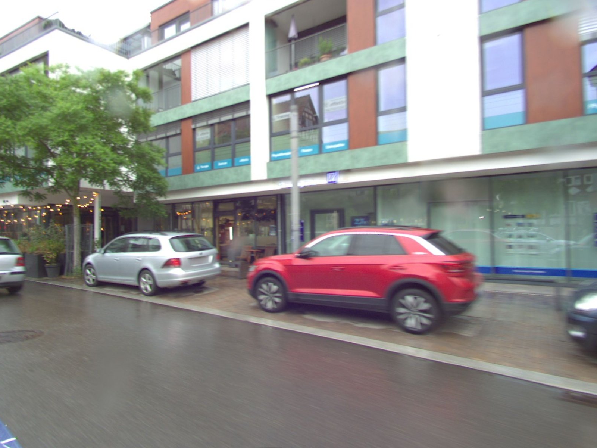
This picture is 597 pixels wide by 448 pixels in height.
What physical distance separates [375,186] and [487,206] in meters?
3.34

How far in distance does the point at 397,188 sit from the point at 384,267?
24.5 feet

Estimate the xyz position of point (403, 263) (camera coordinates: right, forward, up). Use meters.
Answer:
(1.55, 5.66, -0.57)

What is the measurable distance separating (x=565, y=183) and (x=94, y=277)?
42.0 feet

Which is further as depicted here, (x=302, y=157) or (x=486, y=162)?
(x=302, y=157)

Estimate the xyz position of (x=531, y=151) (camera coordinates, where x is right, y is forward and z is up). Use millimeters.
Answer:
(5620, 9418, 1713)

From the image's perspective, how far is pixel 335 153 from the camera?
1183 cm

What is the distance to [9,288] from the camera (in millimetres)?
7540

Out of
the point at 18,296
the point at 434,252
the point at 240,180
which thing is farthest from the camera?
the point at 240,180

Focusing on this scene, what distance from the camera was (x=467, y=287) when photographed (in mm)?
5282

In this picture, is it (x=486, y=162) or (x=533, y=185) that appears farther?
(x=533, y=185)

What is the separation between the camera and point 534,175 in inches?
436

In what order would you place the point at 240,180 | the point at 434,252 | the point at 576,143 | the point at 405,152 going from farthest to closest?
1. the point at 240,180
2. the point at 405,152
3. the point at 576,143
4. the point at 434,252

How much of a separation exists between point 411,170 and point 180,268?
6.88 meters

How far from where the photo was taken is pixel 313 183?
1243 cm

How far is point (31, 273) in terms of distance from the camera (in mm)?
7879

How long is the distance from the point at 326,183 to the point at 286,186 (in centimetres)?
157

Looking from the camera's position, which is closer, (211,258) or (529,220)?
(211,258)

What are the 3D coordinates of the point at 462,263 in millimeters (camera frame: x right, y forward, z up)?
(2289, 5395, -537)

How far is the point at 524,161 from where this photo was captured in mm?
9489

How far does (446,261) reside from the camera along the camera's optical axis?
5439mm

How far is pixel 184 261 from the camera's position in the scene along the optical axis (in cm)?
833

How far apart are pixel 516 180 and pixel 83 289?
45.3 ft
